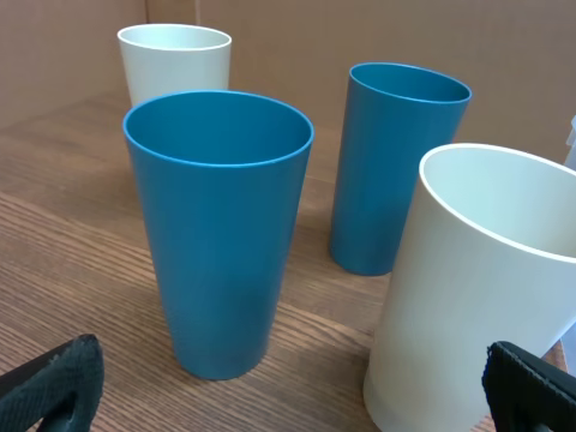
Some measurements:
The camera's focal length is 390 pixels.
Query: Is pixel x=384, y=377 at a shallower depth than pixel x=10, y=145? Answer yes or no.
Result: Yes.
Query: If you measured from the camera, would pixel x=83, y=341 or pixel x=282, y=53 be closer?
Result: pixel x=83, y=341
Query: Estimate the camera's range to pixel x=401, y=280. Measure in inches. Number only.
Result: 7.3
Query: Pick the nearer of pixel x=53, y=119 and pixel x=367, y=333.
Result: pixel x=367, y=333
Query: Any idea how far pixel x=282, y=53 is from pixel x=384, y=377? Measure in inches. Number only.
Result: 20.1
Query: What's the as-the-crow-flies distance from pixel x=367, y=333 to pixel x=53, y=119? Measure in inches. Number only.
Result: 20.4
